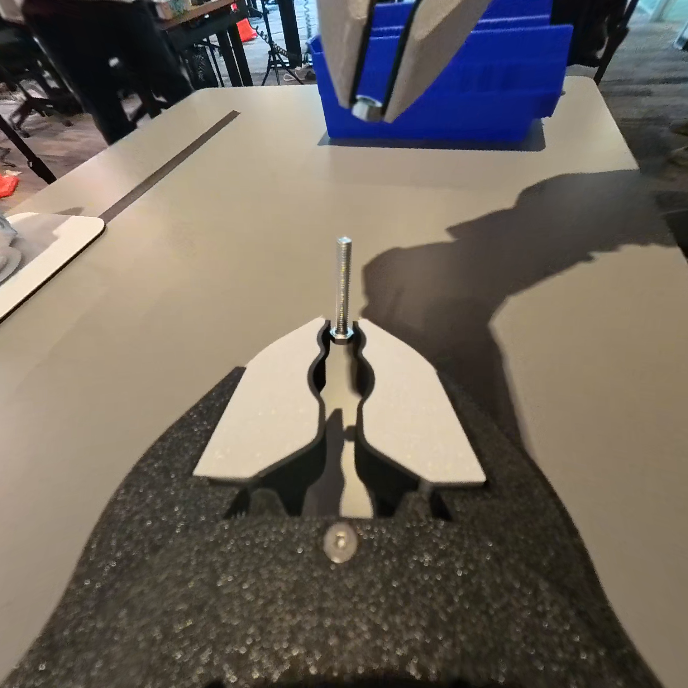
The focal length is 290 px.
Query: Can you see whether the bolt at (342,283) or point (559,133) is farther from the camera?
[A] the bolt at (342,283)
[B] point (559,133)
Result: [B] point (559,133)
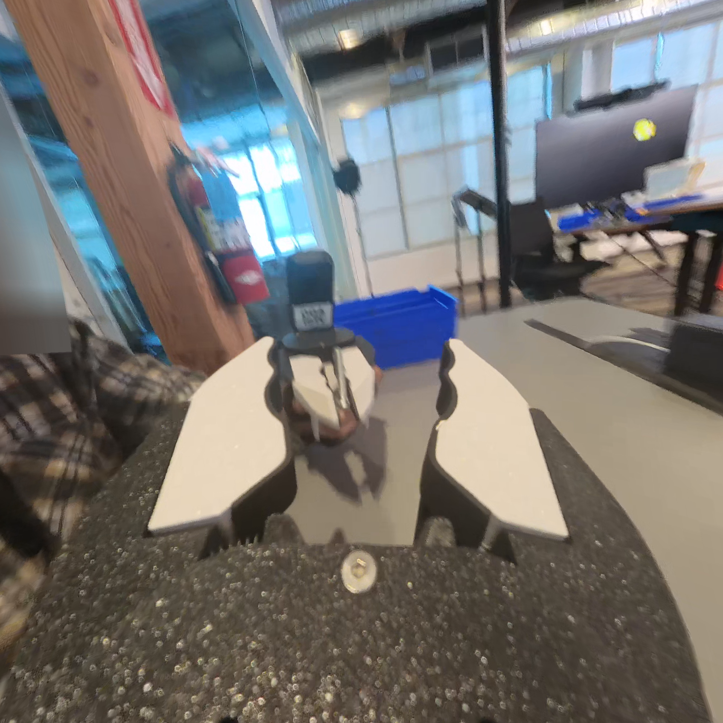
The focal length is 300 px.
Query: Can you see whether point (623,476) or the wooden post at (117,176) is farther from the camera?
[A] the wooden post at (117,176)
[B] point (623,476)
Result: [A] the wooden post at (117,176)
